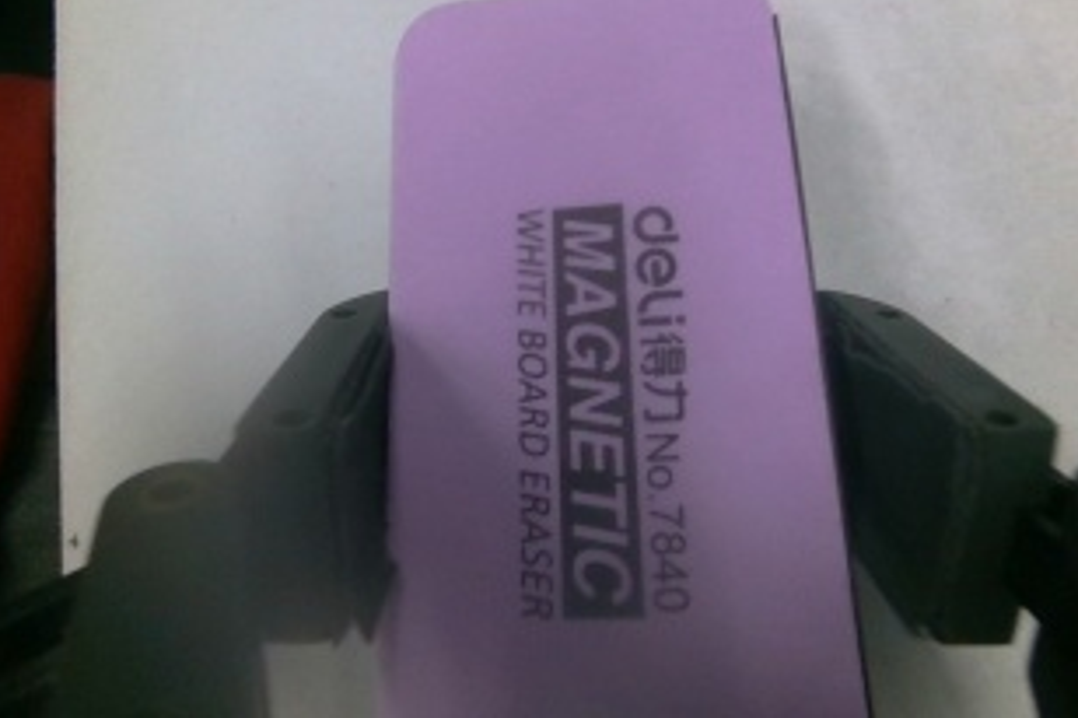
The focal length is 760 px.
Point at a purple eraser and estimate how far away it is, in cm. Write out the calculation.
Position in the image: (617, 548)
Opposite edges: (397, 344), (817, 344)
Apparent size = 817 - 397 = 420 px
Physical size: about 4.3 cm
Distance = focal length * physical size / apparent size = 760 * 4.3 / 420 = 7.8 cm
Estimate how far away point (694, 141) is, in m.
0.080
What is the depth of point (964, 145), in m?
0.115
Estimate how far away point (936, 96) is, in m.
0.118
